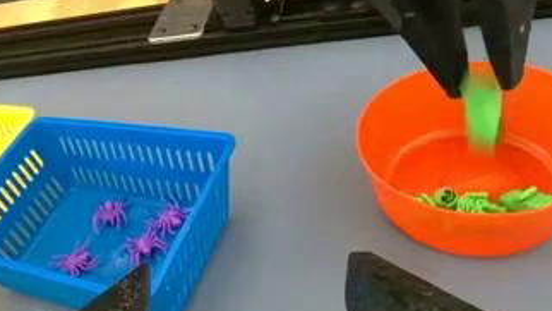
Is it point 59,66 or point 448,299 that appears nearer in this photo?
point 448,299

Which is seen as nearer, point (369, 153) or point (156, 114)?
point (369, 153)

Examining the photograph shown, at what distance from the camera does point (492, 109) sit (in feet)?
0.849

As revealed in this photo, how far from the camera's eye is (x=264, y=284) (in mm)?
304

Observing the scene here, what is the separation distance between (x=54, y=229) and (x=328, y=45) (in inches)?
10.08

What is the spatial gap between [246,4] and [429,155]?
198 mm

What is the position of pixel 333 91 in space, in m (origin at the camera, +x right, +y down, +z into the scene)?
(0.039, -0.046, 0.418)

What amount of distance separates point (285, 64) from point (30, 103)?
0.764 ft

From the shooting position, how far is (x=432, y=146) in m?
0.357

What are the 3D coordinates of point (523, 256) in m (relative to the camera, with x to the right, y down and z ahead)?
(0.121, 0.051, 0.296)

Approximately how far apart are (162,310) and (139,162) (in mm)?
113

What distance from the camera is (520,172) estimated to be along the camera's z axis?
0.336 m

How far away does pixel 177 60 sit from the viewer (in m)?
0.486

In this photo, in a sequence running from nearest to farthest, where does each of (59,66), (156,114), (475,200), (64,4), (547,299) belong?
(547,299) → (475,200) → (156,114) → (59,66) → (64,4)

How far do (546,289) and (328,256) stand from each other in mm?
103

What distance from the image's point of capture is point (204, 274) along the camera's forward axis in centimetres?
31.6

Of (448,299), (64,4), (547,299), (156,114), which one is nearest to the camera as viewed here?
(448,299)

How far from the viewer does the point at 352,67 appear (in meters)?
0.435

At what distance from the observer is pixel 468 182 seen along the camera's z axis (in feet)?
1.101

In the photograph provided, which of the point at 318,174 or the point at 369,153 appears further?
the point at 318,174

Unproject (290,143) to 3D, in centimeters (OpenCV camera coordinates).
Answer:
(0.8, -0.8, 38.5)

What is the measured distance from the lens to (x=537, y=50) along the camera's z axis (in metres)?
0.412

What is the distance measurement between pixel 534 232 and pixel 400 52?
19.8 centimetres
